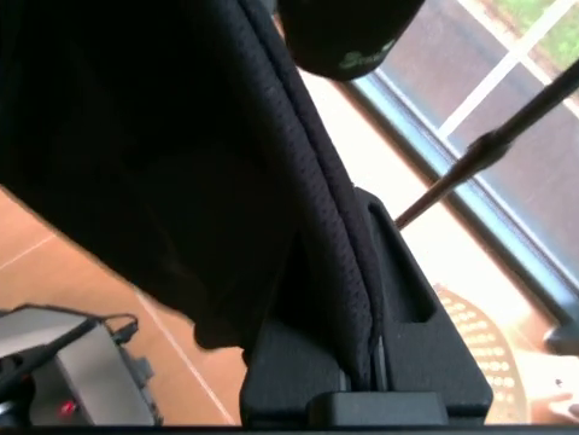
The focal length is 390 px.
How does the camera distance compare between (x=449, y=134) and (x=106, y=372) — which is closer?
(x=106, y=372)

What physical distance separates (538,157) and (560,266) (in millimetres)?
414

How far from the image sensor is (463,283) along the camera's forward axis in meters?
1.345

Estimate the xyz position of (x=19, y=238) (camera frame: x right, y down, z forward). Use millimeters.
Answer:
(-672, 53, 1014)

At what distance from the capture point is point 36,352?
0.762 m

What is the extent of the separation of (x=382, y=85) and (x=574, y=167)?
2.163 ft

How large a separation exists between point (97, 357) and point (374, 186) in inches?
36.46

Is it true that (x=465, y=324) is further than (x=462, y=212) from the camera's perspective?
No

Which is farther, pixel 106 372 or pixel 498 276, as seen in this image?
pixel 498 276

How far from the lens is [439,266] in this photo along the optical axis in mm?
1351

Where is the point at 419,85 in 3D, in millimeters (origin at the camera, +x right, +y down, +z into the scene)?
(448, -450, 1315)

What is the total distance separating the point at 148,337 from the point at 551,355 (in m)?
1.325

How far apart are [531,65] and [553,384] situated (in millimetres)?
1065

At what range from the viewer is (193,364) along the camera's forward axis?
1.043m

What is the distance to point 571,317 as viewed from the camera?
124.8 centimetres

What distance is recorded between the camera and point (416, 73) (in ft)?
4.278

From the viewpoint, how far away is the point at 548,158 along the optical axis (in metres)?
1.120

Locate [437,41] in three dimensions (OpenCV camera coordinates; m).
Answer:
(0.461, -0.543, 1.186)

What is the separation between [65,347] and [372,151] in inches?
40.48

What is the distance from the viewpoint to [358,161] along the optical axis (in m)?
1.318

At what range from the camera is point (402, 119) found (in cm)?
135.9
